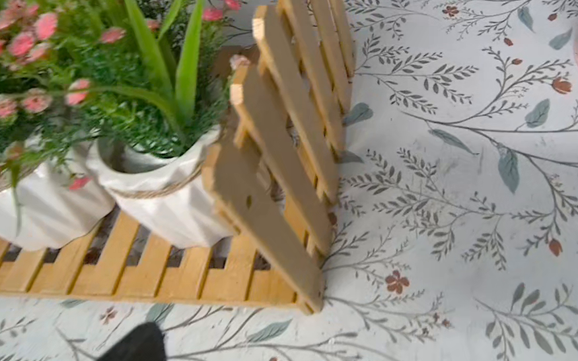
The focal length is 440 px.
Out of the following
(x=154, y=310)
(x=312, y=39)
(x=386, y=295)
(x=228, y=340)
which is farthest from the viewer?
(x=154, y=310)

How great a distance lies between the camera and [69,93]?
9.40 inches

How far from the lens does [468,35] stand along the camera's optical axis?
0.383m

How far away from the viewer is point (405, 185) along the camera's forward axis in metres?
0.333

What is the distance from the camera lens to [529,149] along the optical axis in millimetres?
314

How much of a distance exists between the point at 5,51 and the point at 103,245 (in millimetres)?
165

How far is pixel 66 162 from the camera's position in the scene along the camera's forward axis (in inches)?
11.81

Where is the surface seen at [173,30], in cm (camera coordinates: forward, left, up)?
(24.0, 5.8, 7.3)

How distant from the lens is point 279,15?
24.1 centimetres

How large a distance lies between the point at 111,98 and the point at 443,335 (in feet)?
0.740

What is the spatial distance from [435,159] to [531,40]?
0.149 meters

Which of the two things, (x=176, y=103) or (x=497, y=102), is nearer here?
(x=176, y=103)

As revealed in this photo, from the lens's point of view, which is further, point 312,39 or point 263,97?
point 312,39

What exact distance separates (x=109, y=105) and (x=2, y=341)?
213mm

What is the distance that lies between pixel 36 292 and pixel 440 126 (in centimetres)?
30.7

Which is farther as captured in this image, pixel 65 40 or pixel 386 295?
pixel 386 295

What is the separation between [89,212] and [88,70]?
147 mm

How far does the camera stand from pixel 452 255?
29.9 centimetres

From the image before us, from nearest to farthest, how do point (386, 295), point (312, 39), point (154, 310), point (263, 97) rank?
point (263, 97) → point (312, 39) → point (386, 295) → point (154, 310)

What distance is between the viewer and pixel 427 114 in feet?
1.166

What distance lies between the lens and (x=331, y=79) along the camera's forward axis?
13.12 inches

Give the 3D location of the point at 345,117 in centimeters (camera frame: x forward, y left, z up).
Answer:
(37.8, -4.9, 5.1)

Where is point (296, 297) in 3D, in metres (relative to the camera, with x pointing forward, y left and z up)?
(0.302, -0.008, -0.067)
